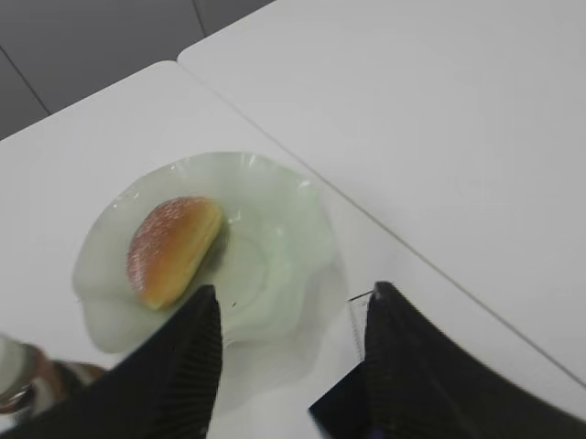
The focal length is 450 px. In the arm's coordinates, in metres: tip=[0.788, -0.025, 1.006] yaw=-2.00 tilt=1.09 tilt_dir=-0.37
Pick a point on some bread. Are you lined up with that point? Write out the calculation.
Bread: pixel (171, 241)
Spot straight below the gripper: (318, 417)
Gap right in the image ≈ -0.116 m
Gap up in the image ≈ 0.150 m
Image right, in the arm's axes = (cos(yaw), sin(yaw)) = (cos(-2.00), sin(-2.00)) = (-0.416, -0.909)
Image up, in the arm's axes = (-sin(yaw), cos(yaw)) = (0.909, -0.416)
Move = gap right × image right + gap up × image up = -0.116 × (-0.416, -0.909) + 0.150 × (0.909, -0.416) = (0.185, 0.043) m
Goal = tip + move = (0.788, -0.025) + (0.185, 0.043) = (0.973, 0.018) m
Length of the move = √(0.185² + 0.043²) = 0.190 m
Lined up (within 0.02 m)? 0.190 ≥ 0.02, so no
